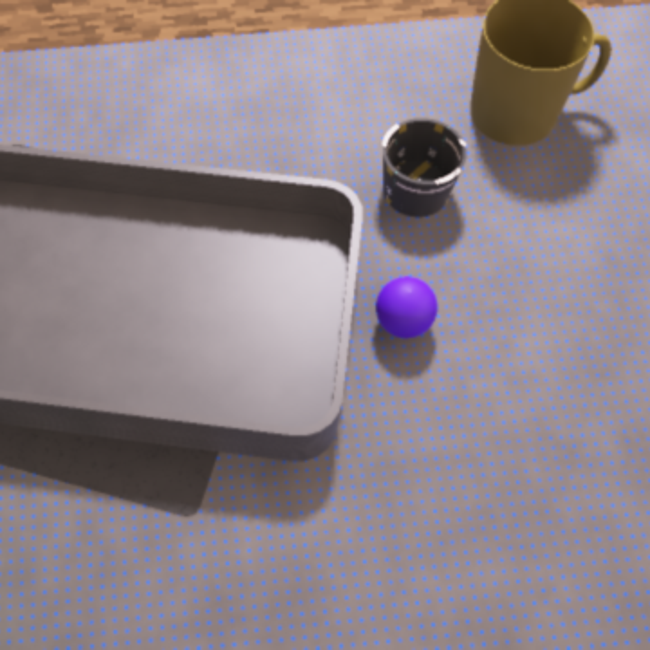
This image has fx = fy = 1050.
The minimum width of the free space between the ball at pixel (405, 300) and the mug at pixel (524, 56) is 186 millimetres.
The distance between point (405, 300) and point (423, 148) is 176 millimetres.
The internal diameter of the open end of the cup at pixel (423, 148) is 65 millimetres.
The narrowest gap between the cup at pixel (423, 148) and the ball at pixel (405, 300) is 79 millimetres.
